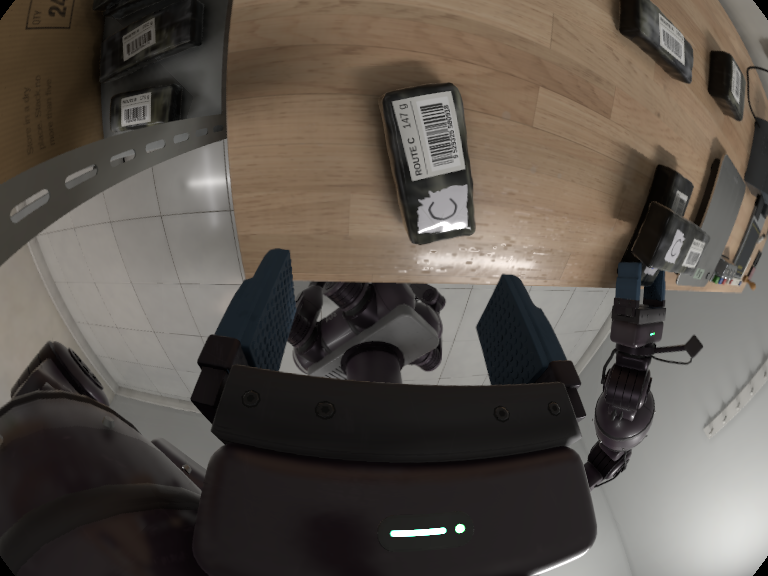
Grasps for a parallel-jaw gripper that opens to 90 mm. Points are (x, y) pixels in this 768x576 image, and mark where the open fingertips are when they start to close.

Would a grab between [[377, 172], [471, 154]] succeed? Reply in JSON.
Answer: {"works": true}

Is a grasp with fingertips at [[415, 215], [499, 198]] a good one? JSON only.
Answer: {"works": false, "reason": "finger_hits_object"}

